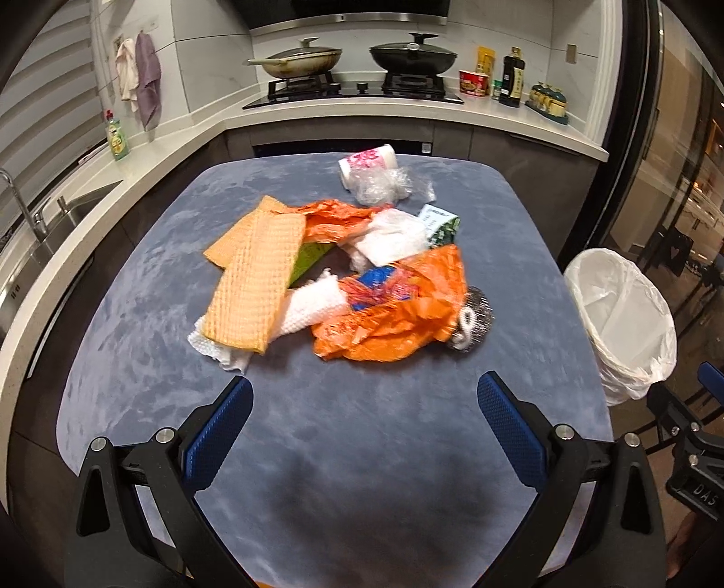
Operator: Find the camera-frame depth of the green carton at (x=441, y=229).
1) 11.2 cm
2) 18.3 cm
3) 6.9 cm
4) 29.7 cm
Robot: 4
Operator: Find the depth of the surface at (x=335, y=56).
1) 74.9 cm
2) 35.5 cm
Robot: 1
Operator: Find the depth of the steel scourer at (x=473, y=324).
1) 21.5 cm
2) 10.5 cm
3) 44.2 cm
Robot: 1
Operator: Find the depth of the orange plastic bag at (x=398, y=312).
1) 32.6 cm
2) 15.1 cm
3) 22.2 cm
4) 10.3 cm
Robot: 3
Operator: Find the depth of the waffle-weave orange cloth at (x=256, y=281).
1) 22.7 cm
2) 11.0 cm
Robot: 1
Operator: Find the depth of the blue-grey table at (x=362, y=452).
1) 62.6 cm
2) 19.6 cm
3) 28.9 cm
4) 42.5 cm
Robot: 2
